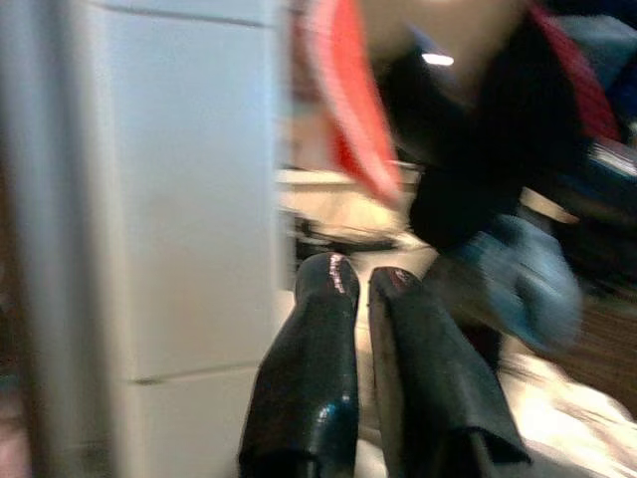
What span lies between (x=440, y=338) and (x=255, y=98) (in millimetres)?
276

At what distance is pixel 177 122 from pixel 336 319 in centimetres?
26.0

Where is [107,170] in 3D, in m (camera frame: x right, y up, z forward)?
(-0.148, 0.047, 0.278)

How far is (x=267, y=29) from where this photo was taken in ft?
0.973

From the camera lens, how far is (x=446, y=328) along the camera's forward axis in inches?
2.65

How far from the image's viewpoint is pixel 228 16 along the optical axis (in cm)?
29.1

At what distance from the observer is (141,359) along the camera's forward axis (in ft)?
1.049

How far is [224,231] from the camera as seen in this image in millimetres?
319

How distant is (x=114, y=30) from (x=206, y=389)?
284 mm

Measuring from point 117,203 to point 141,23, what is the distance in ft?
0.405

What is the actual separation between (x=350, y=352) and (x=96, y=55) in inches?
11.40

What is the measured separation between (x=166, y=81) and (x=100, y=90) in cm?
4.3

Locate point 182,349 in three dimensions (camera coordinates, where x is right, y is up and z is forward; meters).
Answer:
(-0.115, -0.091, 0.331)

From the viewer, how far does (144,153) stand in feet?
0.932

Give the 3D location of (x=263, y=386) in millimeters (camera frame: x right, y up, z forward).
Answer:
(-9, -22, 61)

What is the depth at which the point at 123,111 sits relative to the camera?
272mm

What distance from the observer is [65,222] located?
11.08 inches

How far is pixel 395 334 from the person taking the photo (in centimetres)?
6.7
